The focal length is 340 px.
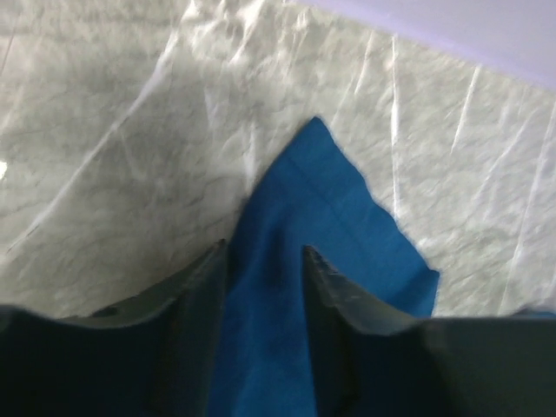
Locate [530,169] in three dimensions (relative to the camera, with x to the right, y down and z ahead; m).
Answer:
(0.235, -0.038, 0.312)

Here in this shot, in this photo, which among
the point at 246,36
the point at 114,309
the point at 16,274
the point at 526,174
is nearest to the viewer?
the point at 114,309

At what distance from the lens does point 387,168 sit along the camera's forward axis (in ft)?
0.674

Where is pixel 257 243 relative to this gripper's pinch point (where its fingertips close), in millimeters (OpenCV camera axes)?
(-3, -2, 10)

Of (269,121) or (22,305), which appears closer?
(22,305)

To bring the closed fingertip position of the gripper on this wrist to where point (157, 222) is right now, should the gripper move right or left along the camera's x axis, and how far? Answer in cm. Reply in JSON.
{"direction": "left", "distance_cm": 4.2}

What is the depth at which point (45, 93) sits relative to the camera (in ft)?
0.361

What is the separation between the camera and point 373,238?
0.207m

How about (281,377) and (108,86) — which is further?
(281,377)

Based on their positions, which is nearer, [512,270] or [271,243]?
[271,243]

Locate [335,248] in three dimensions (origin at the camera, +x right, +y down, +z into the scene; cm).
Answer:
(3.3, 2.1, 19.0)

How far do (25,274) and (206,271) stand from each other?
6.4 centimetres

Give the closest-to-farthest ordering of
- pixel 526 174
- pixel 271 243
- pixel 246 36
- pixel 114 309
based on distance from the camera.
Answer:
pixel 114 309 < pixel 246 36 < pixel 271 243 < pixel 526 174

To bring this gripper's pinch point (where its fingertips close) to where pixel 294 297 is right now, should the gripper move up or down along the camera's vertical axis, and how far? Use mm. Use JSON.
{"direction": "down", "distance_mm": 27}

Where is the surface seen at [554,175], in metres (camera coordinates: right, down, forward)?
(0.286, -0.037, 0.345)

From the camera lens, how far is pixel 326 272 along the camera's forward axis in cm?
10.8

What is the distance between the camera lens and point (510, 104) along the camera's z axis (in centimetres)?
27.4

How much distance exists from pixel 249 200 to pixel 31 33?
3.82 inches

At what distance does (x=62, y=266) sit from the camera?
0.120 meters

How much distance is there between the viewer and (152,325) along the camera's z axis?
0.062 meters

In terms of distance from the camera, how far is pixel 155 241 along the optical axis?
0.137 m

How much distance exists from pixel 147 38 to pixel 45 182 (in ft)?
0.206

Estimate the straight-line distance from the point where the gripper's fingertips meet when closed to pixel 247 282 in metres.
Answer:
0.021

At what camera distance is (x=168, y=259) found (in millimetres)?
141

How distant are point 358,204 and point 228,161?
0.084 meters
